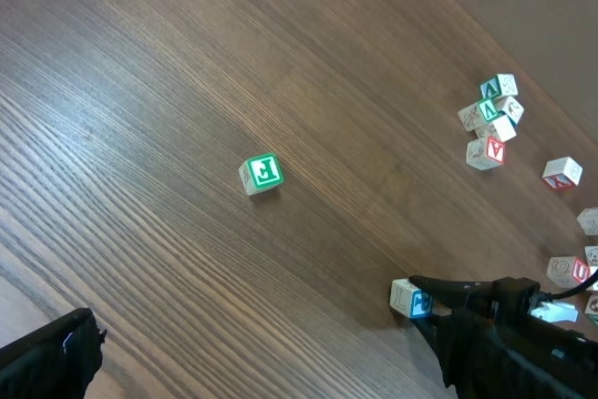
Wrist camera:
Q1. To push the plain pale cube near (410, 300) toward the green-printed cube near (259, 170), which side of the plain pale cube near (410, 300) does my hand go on, right or left, from the camera's view?
(a) right
(b) left
A1. a

Q2. If the plain pale cube near (410, 300) and the green-printed cube near (259, 170) swapped places, which one would move rightward in the picture, the green-printed cube near (259, 170) or the plain pale cube near (410, 300)?
(a) the green-printed cube
(b) the plain pale cube
A2. a

Q3. Reading the image from its top edge downward, does the green-printed cube near (259, 170) come before the plain pale cube near (410, 300)?
(a) yes
(b) no
A3. a

